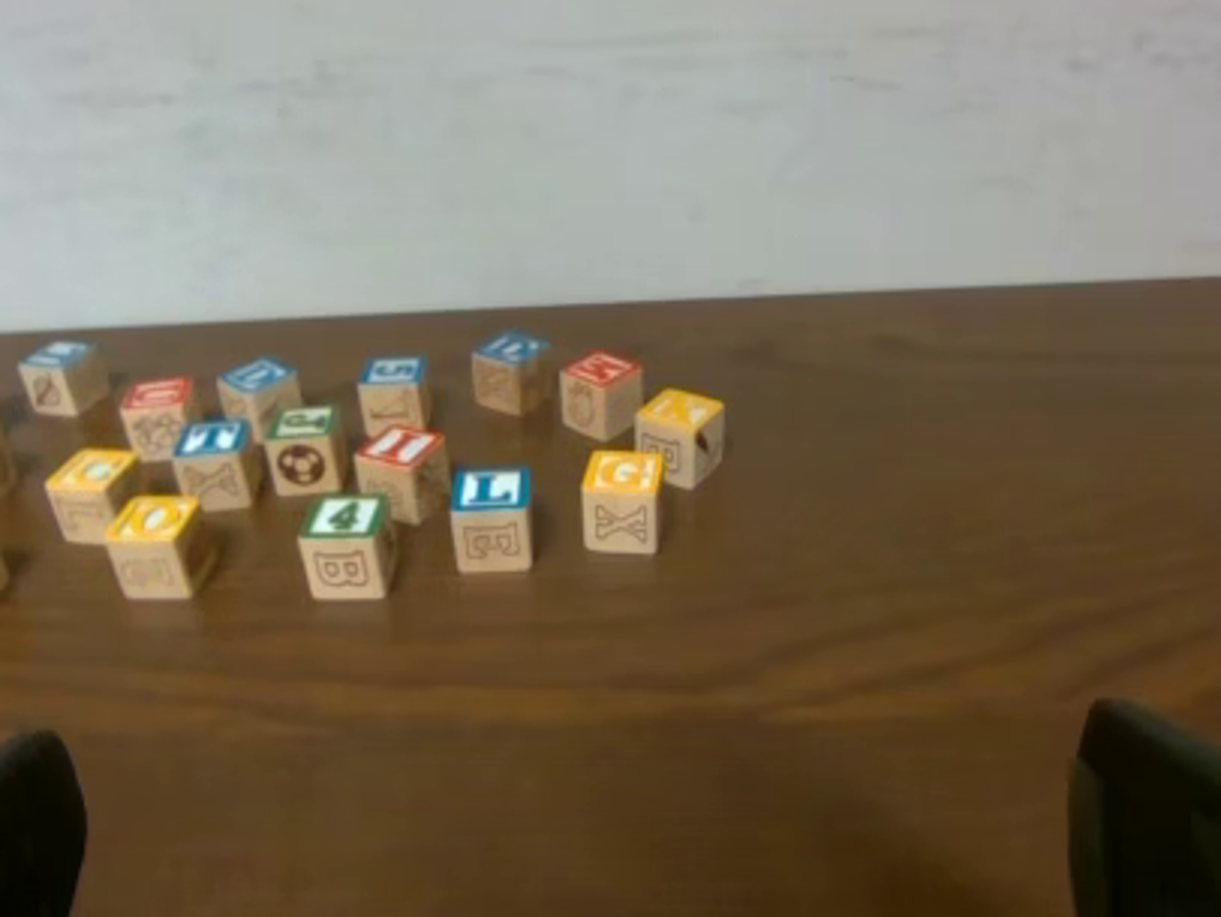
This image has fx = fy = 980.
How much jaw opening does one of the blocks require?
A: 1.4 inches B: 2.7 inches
A: 1.4 inches
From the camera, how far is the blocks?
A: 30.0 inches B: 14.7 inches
B: 14.7 inches
